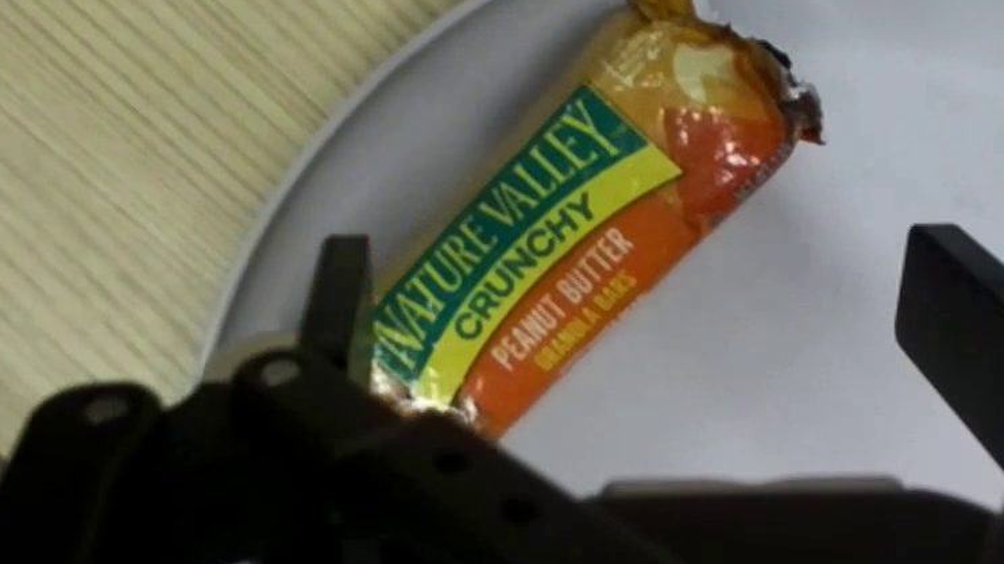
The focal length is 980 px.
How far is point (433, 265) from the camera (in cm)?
18.8
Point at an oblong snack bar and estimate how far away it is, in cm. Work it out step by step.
Pixel: (686, 112)
Edge pixels: (504, 160), (653, 285)
Size in the image = √((653 - 504)² + (285 - 160)²) = 194 px
Real size ≈ 3.6 cm
Distance = focal length · real size / size in the image = 980 · 3.6 / 194 = 18.2 cm
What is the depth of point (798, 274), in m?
0.21
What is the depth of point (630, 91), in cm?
18.2
